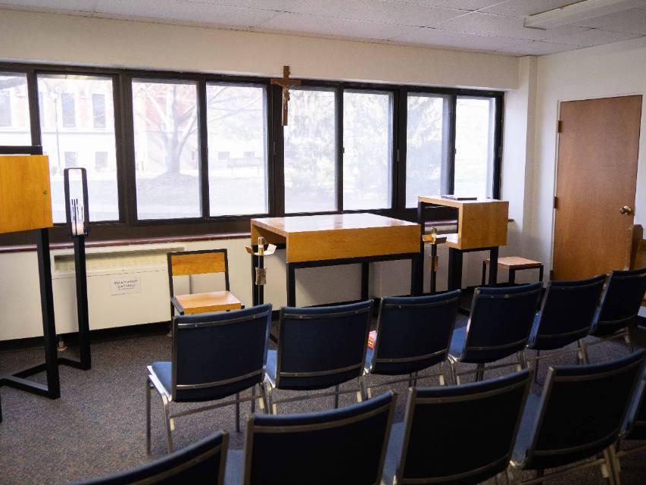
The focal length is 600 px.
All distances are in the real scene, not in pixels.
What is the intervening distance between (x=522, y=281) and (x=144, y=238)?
4181mm

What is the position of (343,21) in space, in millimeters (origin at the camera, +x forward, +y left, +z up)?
(4955, -168, 1811)

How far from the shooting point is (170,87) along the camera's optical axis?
5440 millimetres

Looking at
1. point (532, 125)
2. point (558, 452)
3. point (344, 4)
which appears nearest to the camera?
point (558, 452)

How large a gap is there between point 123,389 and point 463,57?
4675mm

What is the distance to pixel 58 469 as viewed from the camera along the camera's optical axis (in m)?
3.09

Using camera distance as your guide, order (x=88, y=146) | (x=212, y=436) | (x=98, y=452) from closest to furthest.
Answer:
(x=212, y=436) → (x=98, y=452) → (x=88, y=146)

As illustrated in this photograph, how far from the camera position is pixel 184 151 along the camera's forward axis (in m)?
5.54

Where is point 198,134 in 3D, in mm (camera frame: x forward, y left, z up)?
(5533, 1132, 984)

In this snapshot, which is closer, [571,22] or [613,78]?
[571,22]

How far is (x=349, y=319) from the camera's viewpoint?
2.97 metres

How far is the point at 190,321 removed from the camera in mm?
2736

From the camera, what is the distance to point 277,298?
5751 mm

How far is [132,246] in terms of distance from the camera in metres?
5.19

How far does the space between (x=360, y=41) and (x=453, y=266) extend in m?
2.34

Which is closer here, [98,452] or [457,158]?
[98,452]

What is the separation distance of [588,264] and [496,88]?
214cm

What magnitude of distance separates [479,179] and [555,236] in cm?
111

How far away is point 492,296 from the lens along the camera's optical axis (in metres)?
3.25

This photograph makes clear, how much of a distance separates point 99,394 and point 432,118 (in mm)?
4470

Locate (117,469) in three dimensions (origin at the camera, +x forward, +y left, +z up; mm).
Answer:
(3058, 1032, -1141)

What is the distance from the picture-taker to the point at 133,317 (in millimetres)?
5187
